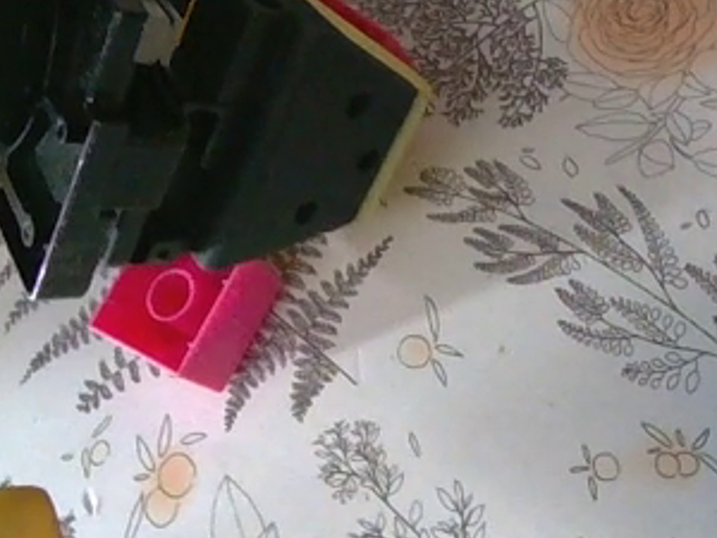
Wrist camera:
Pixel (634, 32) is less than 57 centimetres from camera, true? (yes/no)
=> yes
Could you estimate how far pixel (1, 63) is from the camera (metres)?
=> 0.164 metres or so.
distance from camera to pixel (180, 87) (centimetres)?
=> The depth is 17.7 centimetres.
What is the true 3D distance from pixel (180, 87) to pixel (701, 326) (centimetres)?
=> ~11.9 centimetres
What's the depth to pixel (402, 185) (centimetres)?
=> About 24.0 centimetres from the camera.
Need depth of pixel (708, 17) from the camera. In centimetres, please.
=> Its depth is about 22.0 centimetres.
